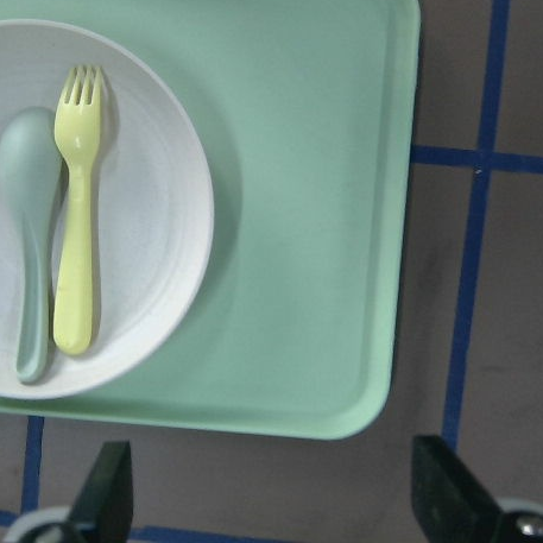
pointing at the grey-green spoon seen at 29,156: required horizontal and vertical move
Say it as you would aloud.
Left: twelve centimetres, up: ten centimetres.
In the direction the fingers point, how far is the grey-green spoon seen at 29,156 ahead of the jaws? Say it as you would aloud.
Fourteen centimetres.
